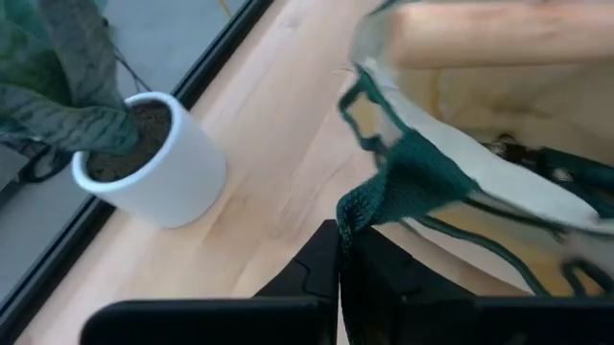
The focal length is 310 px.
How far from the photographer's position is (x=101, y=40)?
0.561 feet

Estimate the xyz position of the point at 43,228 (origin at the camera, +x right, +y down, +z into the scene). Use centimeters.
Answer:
(-135.9, 27.2, 157.1)

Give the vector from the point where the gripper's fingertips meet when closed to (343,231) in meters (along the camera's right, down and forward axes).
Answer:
(0.000, -0.002, -0.014)

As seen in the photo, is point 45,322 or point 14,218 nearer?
point 45,322

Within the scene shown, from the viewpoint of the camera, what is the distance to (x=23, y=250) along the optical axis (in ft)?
5.03

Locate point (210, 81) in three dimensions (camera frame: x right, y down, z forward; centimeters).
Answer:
(-11.6, -11.0, 36.4)

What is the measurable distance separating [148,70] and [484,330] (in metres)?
2.35

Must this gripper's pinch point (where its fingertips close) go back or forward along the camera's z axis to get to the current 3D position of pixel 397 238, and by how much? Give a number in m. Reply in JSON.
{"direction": "forward", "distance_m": 0.107}

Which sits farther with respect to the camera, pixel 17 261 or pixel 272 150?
pixel 17 261

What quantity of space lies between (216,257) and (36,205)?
2.00 metres

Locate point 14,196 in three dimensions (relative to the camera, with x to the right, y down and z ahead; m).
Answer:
(-1.683, 0.123, 1.756)

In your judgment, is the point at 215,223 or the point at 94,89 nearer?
the point at 94,89

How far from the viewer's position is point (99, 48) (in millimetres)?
170

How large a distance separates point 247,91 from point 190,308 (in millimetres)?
328

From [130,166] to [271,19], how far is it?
0.27 meters

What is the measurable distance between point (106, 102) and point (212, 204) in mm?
116

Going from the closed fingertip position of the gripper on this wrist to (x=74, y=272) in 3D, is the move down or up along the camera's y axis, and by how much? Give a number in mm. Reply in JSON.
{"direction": "down", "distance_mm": 68}

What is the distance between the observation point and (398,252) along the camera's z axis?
0.08 meters

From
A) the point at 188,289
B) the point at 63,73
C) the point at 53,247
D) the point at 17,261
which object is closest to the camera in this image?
the point at 63,73

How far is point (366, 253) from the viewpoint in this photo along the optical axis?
0.257 ft

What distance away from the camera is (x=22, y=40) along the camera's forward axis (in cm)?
14.1

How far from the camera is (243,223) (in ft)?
0.84

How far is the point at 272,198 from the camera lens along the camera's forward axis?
26.2 cm

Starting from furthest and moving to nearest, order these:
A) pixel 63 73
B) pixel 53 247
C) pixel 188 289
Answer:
pixel 53 247
pixel 188 289
pixel 63 73

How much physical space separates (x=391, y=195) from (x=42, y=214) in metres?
2.11

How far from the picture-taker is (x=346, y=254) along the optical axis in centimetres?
9.4

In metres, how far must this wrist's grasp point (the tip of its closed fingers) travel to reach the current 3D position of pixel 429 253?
0.12
